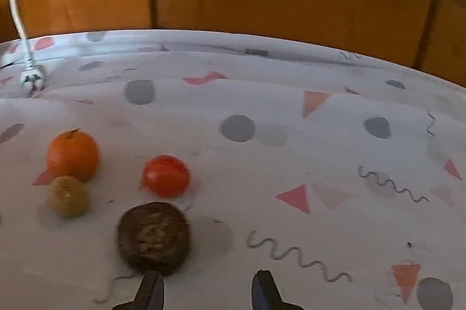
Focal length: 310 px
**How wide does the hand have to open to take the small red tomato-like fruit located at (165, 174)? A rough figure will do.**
roughly 31 mm

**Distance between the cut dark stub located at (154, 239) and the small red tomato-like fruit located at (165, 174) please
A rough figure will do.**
roughly 52 mm

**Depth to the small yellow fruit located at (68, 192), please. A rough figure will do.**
roughly 175 mm

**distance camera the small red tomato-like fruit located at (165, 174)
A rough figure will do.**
roughly 190 mm

